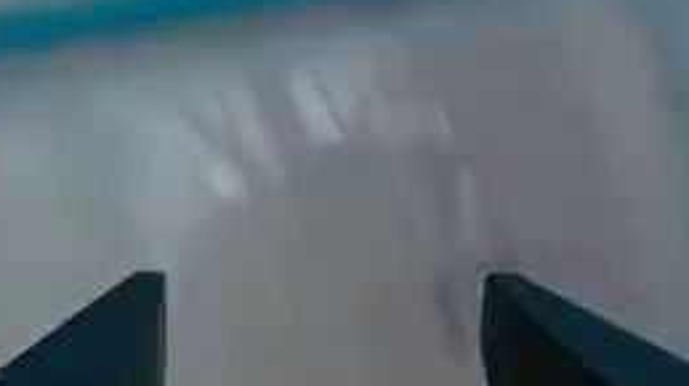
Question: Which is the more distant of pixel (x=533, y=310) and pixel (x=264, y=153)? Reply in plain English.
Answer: It's pixel (x=264, y=153).

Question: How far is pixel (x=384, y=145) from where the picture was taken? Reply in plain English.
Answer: Roughly 14.5 centimetres from the viewpoint.

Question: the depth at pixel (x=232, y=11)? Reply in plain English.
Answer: About 14.4 centimetres.

